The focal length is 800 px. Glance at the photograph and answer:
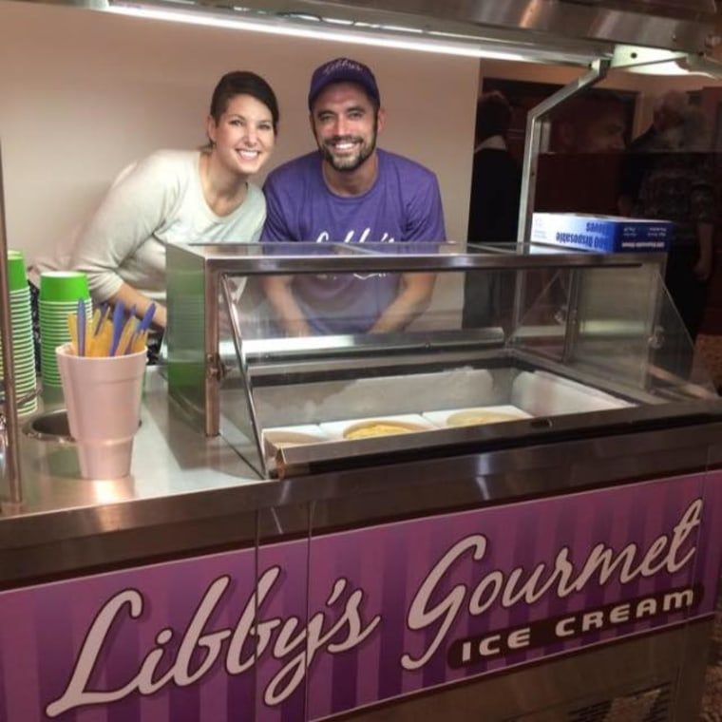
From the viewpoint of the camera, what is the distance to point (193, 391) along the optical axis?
1.37 meters

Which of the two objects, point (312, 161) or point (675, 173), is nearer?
point (312, 161)

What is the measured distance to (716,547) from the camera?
66.9 inches

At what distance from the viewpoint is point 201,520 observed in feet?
3.75

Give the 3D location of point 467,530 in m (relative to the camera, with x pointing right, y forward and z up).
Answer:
(0.18, 1.38, -0.29)

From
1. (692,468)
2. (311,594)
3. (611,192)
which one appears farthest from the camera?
(611,192)

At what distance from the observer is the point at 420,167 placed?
83.5 inches

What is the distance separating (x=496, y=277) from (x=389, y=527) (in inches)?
27.7

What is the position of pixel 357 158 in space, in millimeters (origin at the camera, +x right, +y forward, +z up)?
(-8, 2006, 506)

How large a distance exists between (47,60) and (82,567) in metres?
1.11

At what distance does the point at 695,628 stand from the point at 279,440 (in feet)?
3.30

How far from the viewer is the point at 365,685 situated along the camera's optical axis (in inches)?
53.5

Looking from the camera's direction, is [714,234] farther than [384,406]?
Yes

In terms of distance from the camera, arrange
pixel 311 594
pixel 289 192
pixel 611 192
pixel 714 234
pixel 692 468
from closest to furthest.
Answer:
pixel 311 594
pixel 692 468
pixel 289 192
pixel 611 192
pixel 714 234

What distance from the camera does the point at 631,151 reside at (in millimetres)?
1938

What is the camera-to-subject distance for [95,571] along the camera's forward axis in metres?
1.09

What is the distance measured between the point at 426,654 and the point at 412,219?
3.72 feet

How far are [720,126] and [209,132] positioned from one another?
3.72 ft

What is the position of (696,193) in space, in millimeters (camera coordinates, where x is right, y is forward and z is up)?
(1398, 3344, 698)

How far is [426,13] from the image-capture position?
133 cm

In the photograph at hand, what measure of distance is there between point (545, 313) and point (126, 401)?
103cm

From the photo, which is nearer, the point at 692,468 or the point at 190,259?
the point at 190,259

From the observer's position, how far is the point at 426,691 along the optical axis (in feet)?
4.67
